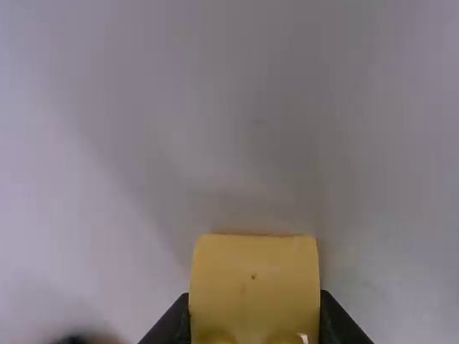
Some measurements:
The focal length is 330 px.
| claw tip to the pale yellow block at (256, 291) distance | 0.018 meters |
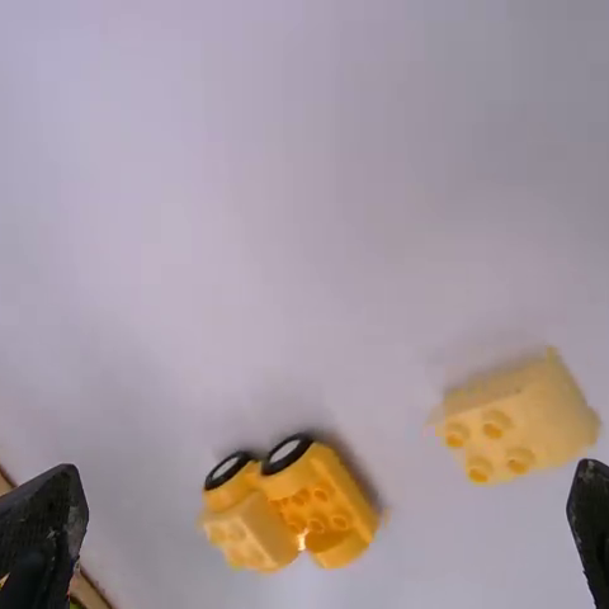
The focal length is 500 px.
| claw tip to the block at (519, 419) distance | 0.097 meters |
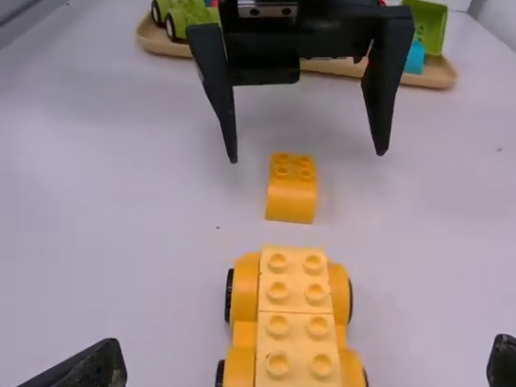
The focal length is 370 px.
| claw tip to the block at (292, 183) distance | 0.159 meters |
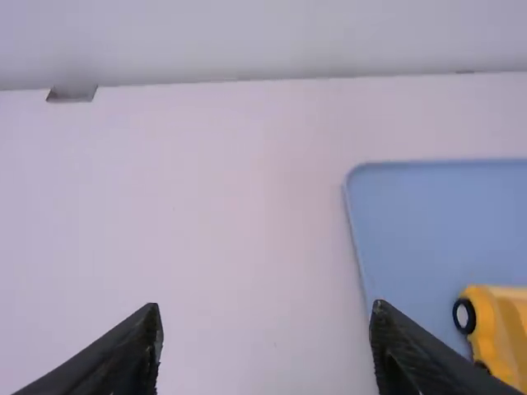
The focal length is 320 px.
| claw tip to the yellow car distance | 0.230 meters |
